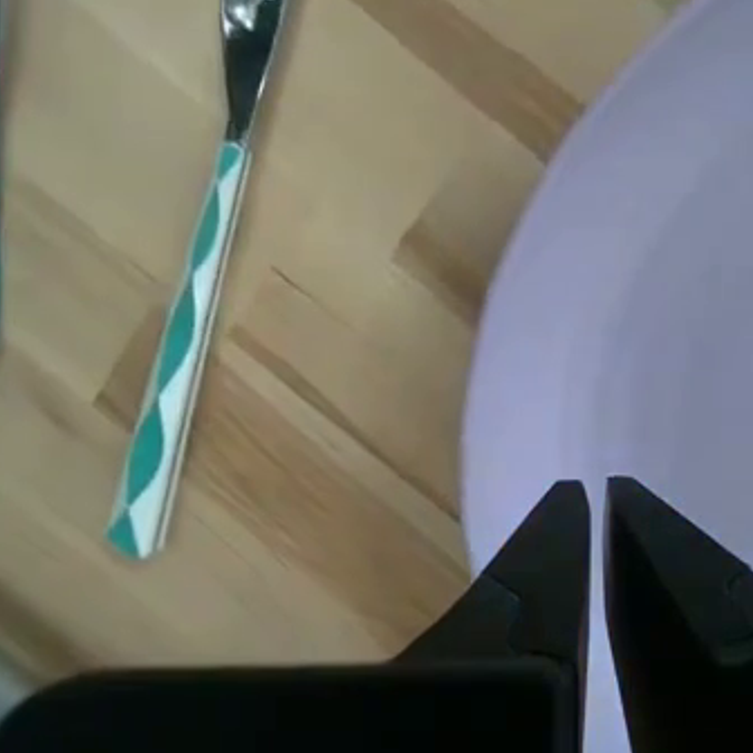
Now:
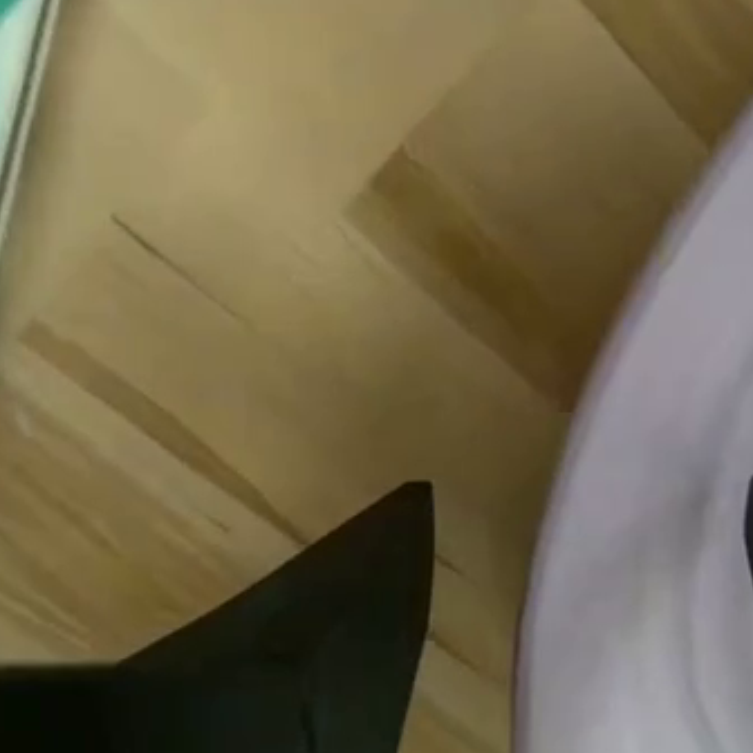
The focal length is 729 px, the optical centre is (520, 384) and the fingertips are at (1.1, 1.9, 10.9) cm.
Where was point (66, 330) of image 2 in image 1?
[249, 329]
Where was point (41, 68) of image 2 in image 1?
[242, 192]
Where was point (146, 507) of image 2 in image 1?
[292, 433]
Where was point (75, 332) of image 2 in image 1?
[253, 330]
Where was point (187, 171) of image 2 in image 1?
[309, 242]
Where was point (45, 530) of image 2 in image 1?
[241, 449]
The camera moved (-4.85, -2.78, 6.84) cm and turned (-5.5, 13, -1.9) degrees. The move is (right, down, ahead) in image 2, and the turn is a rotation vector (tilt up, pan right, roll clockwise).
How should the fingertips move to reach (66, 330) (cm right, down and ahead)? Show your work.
Match in image 1: (249, 329)
Lens distortion: small
Without the rotation = (249, 329) rotated by (5.5, -13, 1.9) degrees = (37, 233)
Disparity in y = 233 - 330 = -97 px
Pixels from centre = 233 - 384 = -151 px
Depth = (focal length * move down - pixels from centre * move ahead) / disparity = (729 * (-2.78) - (-151) * 6.84) / (-97) = (-2026.62 - (-1032.84)) / (-97) = -993.78 / (-97) = 10.2 cm
Right of the camera = (x - centre x) * depth / focal length = (66 - 520) * 10.2 / 729 = -6.4 cm
Down from the camera = (y - centre y) * depth / focal length = (330 - 384) * 10.2 / 729 = -0.8 cm
Offset = (right, down, depth) - fingertips = (-6.4, -0.8, 10.2) - (1.1, 1.9, 10.9) = (-7.5, -2.7, -0.7) cm
Between the fingers? no
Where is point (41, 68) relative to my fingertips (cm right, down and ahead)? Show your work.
Match in image 1: (242, 192)
Lens distortion: small, but there's too little parallax to triangulate reliably
Estimated depth ~ 9.3 cm
Right of the camera = (x - centre x) * depth / focal length = (41 - 520) * 9.3 / 729 = -6.1 cm
Down from the camera = (y - centre y) * depth / focal length = (68 - 384) * 9.3 / 729 = -4.0 cm
Offset = (right, down, depth) - fingertips = (-6.1, -4.0, 9.3) - (1.1, 1.9, 10.9) = (-7.2, -5.9, -1.6) cm
Between the fingers? no
